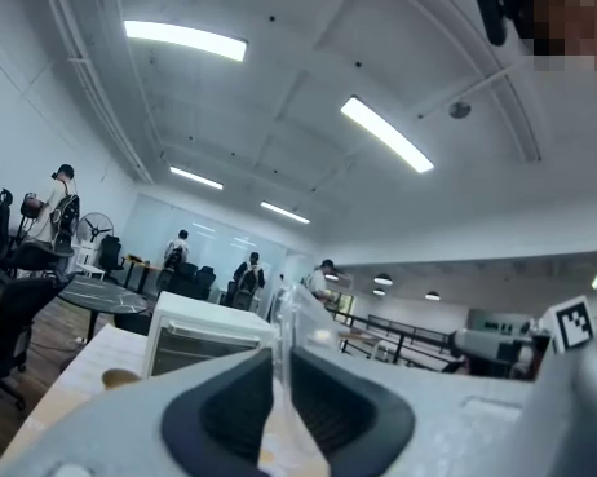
Question: Who is nearer to the camera, the surface at column 145, row 376 or the surface at column 202, row 282?
Answer: surface at column 145, row 376

Question: Give the depth of the surface at column 182, row 89 relative to the camera. Report lengths in meters.
Answer: 2.45

Question: Report the depth value at the surface at column 173, row 104. Report lengths in meters.
Answer: 2.74

Question: The surface at column 167, row 233: how much farther than the surface at column 449, row 181 in meters?
Answer: 1.12

Question: How far away from the viewer does the surface at column 275, row 98 sit in meters?
Answer: 2.54

